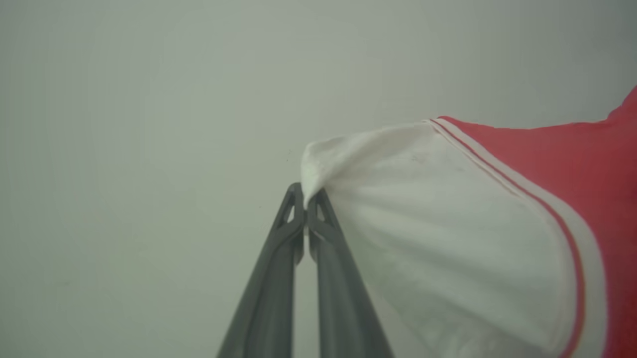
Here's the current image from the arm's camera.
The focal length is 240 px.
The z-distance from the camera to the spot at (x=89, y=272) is 38.6 cm.
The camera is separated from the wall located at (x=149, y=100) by 42.0 cm.
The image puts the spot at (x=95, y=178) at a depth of 40.1 cm.
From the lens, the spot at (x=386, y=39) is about 47.2 cm away.
